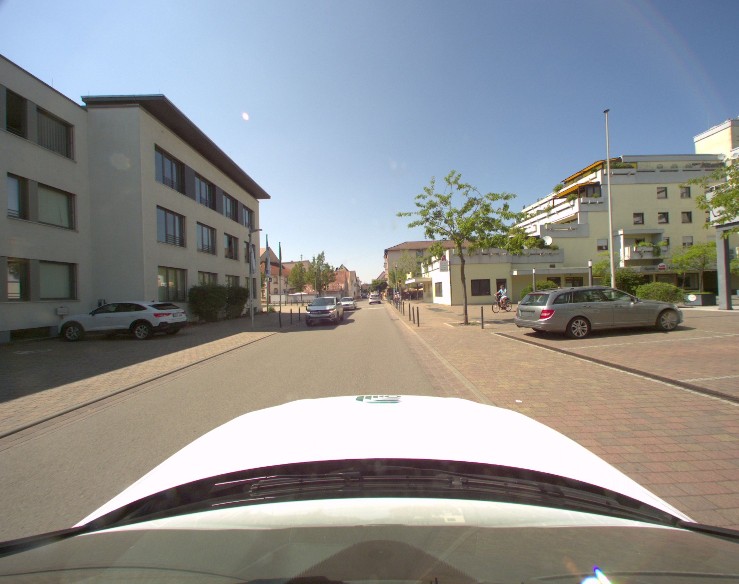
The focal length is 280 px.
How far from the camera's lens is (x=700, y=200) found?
24.2ft

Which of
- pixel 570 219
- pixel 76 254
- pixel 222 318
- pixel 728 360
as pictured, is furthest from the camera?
pixel 570 219

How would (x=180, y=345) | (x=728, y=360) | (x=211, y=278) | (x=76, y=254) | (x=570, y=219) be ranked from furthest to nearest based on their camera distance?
1. (x=570, y=219)
2. (x=211, y=278)
3. (x=76, y=254)
4. (x=180, y=345)
5. (x=728, y=360)

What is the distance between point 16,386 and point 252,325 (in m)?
10.8

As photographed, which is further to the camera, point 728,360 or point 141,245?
point 141,245

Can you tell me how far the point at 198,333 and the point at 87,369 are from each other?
6.67 metres

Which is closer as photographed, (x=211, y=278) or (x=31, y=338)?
(x=31, y=338)

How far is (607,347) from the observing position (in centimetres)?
667

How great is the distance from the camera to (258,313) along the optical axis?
24.5m

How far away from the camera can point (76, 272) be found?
13234mm

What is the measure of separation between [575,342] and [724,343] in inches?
107

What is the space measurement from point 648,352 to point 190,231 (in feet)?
70.6

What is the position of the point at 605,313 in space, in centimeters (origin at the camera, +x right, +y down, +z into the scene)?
(657, 64, 788)

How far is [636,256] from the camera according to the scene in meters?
27.9

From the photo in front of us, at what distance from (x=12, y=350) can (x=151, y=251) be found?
21.0 feet

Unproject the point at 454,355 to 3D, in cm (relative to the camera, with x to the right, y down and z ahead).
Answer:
(193, 154, 667)

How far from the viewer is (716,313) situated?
10.6m

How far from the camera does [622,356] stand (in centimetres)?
575

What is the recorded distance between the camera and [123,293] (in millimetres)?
13778

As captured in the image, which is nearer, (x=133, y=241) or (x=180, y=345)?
(x=180, y=345)

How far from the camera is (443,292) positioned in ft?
94.5

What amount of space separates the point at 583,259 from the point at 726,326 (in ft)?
81.1

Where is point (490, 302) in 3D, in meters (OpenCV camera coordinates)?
(11.11, 1.11, 26.47)
